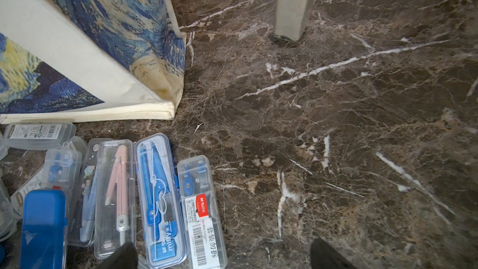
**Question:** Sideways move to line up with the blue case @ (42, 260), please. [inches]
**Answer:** left: 8.8 in

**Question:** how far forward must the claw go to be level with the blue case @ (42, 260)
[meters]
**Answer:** roughly 0.073 m

